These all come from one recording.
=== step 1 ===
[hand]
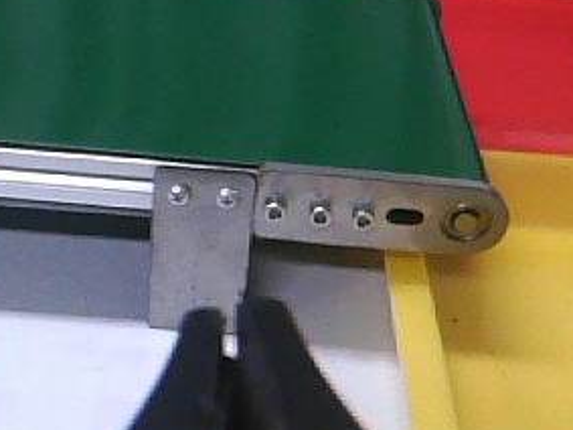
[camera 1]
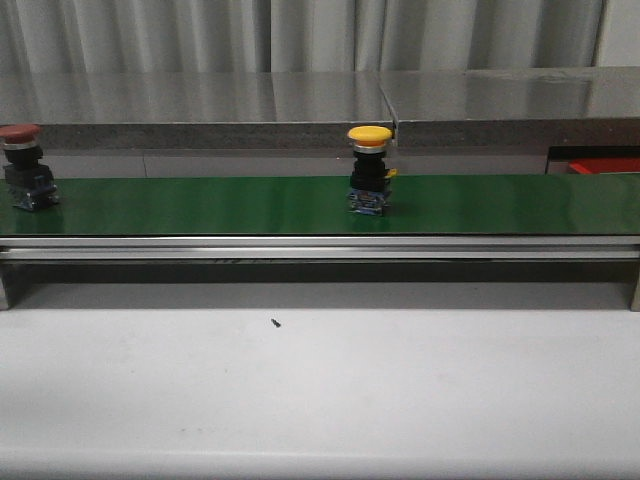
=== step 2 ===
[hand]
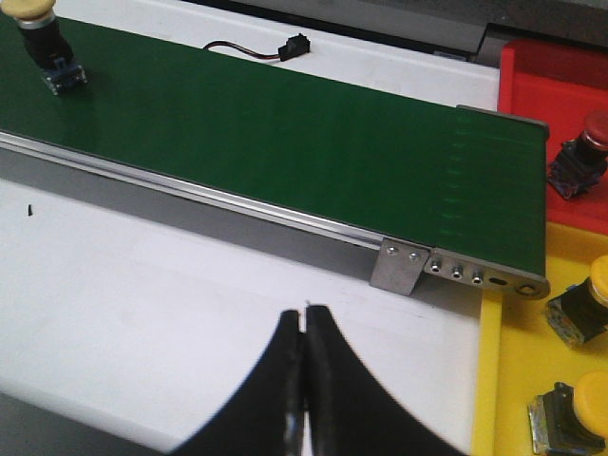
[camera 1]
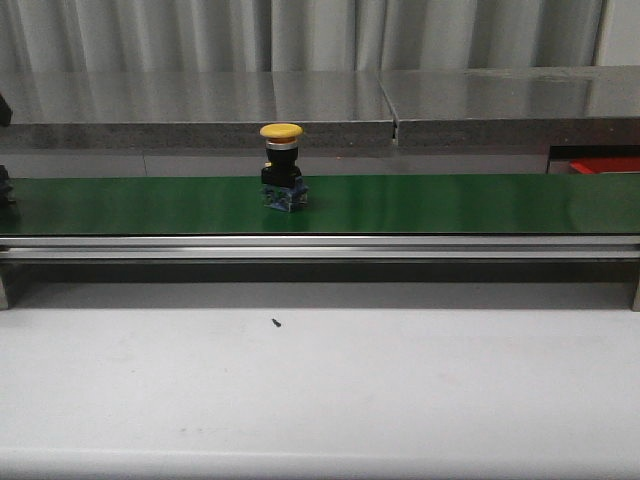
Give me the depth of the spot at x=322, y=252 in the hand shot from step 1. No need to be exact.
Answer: 0.40 m
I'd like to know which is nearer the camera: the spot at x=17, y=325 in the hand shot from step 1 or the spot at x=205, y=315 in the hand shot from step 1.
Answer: the spot at x=205, y=315 in the hand shot from step 1
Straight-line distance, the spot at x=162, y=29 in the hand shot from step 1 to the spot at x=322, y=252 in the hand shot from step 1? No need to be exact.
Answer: 0.11 m
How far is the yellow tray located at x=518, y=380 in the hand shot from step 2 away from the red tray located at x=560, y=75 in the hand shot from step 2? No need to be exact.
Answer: 0.36 m
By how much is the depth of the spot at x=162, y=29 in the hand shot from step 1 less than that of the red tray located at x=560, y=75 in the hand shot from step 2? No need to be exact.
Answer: 0.14 m
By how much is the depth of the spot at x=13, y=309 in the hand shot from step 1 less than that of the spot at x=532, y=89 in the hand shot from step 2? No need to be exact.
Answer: 0.17 m
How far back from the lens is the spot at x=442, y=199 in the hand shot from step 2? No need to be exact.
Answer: 0.35 m
